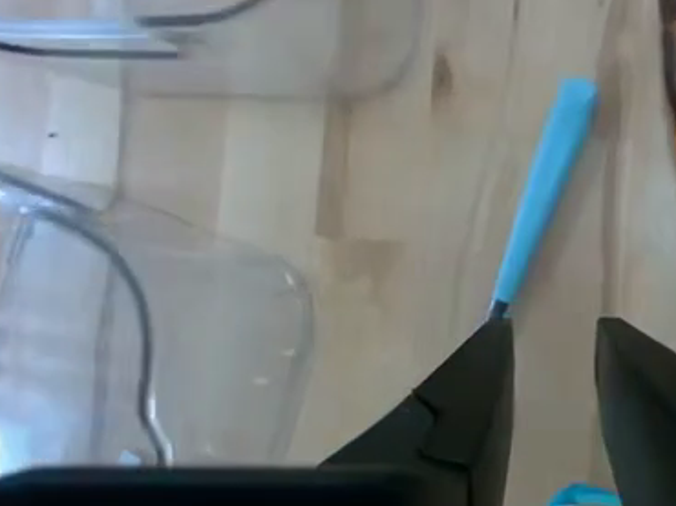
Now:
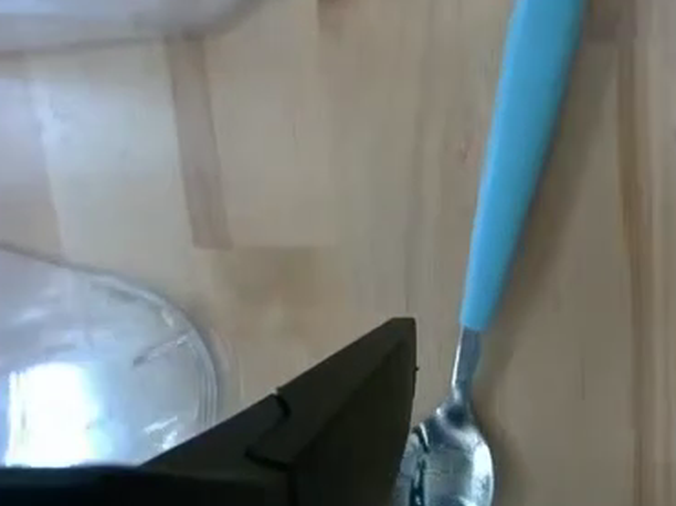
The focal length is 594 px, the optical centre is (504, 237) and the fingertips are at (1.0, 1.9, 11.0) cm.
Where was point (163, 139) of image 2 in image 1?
[311, 163]
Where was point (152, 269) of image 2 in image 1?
[281, 246]
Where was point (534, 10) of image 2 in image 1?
[561, 117]
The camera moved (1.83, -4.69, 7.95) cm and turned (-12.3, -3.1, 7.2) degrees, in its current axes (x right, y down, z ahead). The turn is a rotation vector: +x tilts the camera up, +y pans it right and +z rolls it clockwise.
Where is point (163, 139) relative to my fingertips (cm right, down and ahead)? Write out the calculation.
In image 1: (311, 163)
Lens distortion: small
With the camera's turn undone = (311, 163) rotated by (12.3, 3.1, -7.2) degrees = (322, 55)
Shift in x = 322 - 163 = 159 px
Pixels from centre = 322 - 504 = -182 px
Depth = (focal length · move right - pixels from centre · move ahead) / shift = (594 · 1.83 - (-182) · 7.95) / 159 = (1087.02 - (-1446.9)) / 159 = 2533.92 / 159 = 15.9 cm
Right of the camera = (x - centre x) · depth / focal length = (163 - 504) · 15.9 / 594 = -9.1 cm
Down from the camera = (y - centre y) · depth / focal length = (139 - 237) · 15.9 / 594 = -2.6 cm
Offset = (right, down, depth) - fingertips = (-9.1, -2.6, 15.9) - (1.0, 1.9, 11.0) = (-10.1, -4.5, 4.9) cm
Would the fingertips close on that exact spot? no
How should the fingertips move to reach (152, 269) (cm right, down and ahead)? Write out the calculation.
In image 1: (281, 246)
Lens distortion: small
With the camera's turn undone = (281, 246) rotated by (12.3, 3.1, -7.2) degrees = (309, 144)
Shift in x = 309 - 152 = 157 px
Pixels from centre = 309 - 504 = -195 px
Depth = (focal length · move right - pixels from centre · move ahead) / shift = (594 · 1.83 - (-195) · 7.95) / 157 = (1087.02 - (-1550.25)) / 157 = 2637.27 / 157 = 16.8 cm
Right of the camera = (x - centre x) · depth / focal length = (152 - 504) · 16.8 / 594 = -10.0 cm
Down from the camera = (y - centre y) · depth / focal length = (269 - 237) · 16.8 / 594 = 0.9 cm
Offset = (right, down, depth) - fingertips = (-10.0, 0.9, 16.8) - (1.0, 1.9, 11.0) = (-11.0, -1.0, 5.8) cm
Would the fingertips close on that exact spot? no
